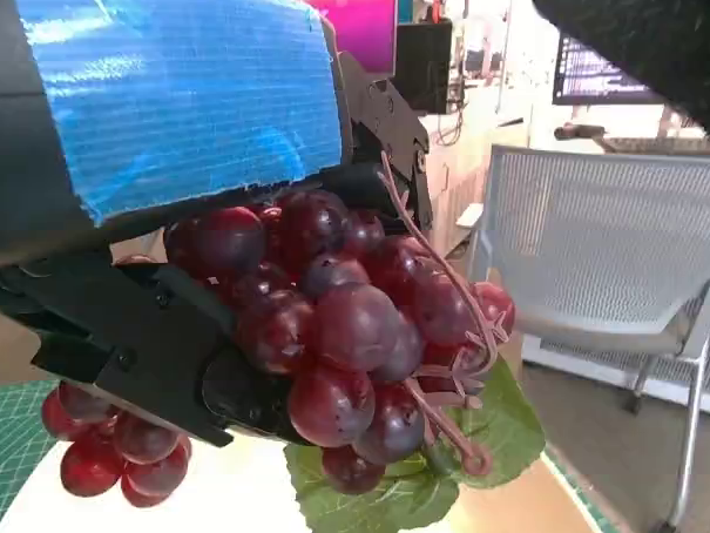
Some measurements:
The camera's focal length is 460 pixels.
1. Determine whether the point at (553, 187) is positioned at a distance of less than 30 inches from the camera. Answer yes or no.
no
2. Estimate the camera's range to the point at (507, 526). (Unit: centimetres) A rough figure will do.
Maybe 23 centimetres.
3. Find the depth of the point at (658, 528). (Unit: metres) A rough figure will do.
It's roughly 1.25 metres from the lens.
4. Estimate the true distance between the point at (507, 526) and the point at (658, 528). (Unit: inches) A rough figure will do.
Somewhere around 55 inches.
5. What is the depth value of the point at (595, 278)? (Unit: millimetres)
Around 1035 millimetres.
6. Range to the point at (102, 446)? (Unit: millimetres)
105 millimetres from the camera.
